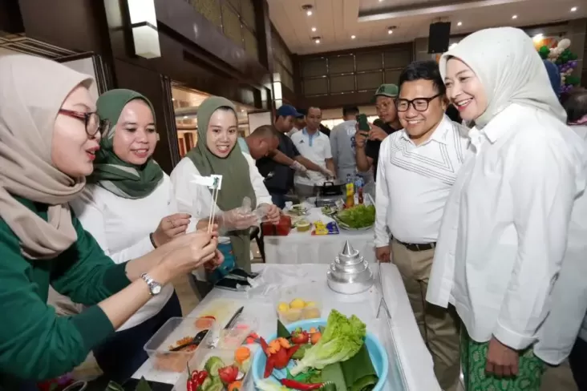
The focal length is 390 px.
Depth estimate for the vegetable garnish at pixel column 334, row 343, please.
Somewhere near 93.3 cm.
camera to the silver cone tumpeng stand longer than camera to the plastic food container at pixel column 175, row 339? True or false?
true
Give me the depth of the eyeglasses at pixel column 88, row 121.
91.5 cm.
the depth at the spot at column 29, row 92?
82.7 cm.
How far is the spot at column 558, row 147 from me, looking through this camera?
I'd say 99.3 cm.
How far apart, point to point, are the silver cone tumpeng stand at pixel column 350, row 272 and the spot at column 558, row 147?
Just about 69.6 cm.
Compute the depth of the spot at column 492, row 321 in camera coordinates.
I'd estimate 111.5 cm.
how far between the plastic food container at pixel column 175, row 339 and the eyeglasses at pixel column 88, row 121
I get 62.0 cm.
